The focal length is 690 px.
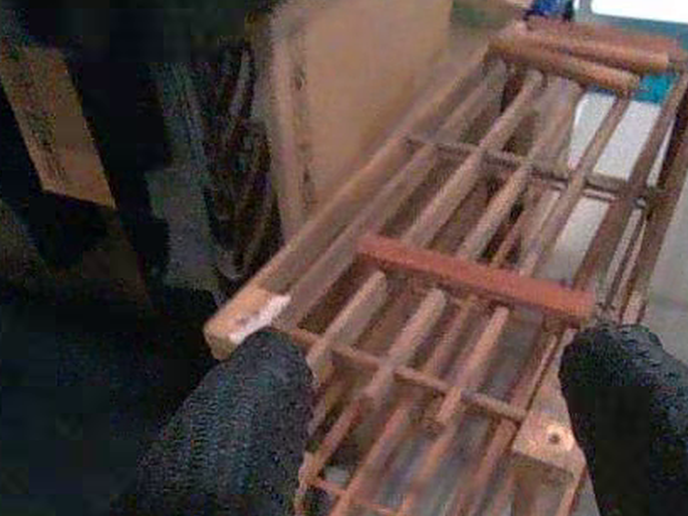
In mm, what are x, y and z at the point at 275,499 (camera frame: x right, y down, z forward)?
(-8, 28, 77)

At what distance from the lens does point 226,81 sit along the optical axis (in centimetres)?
43.3

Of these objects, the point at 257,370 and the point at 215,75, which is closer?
the point at 257,370

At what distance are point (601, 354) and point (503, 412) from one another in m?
0.32

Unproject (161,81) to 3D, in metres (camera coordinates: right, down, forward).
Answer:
(-0.101, -0.097, 0.394)

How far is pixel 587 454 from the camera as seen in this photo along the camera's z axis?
93 mm

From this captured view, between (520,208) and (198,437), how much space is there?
534 millimetres

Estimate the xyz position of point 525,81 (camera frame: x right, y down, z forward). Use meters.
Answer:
(0.183, -0.177, 0.696)

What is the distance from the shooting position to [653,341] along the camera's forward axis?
3.45 inches

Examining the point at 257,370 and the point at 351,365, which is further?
the point at 351,365

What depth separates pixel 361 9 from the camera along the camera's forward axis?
1.984 feet

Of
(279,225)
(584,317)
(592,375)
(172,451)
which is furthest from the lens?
(279,225)

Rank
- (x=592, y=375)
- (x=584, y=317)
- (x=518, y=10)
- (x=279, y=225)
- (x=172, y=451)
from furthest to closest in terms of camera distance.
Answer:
(x=518, y=10) → (x=279, y=225) → (x=584, y=317) → (x=592, y=375) → (x=172, y=451)

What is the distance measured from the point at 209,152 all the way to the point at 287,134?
0.12 m

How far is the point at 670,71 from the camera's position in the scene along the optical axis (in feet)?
2.16

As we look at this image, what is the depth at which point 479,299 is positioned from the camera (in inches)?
17.64

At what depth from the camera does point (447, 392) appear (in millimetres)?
401

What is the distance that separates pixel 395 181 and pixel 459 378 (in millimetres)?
220

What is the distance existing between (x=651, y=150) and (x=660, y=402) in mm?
556

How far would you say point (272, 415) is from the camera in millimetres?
80

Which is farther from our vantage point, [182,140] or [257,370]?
[182,140]

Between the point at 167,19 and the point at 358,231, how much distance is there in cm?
20.4

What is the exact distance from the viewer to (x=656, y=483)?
7.1 cm
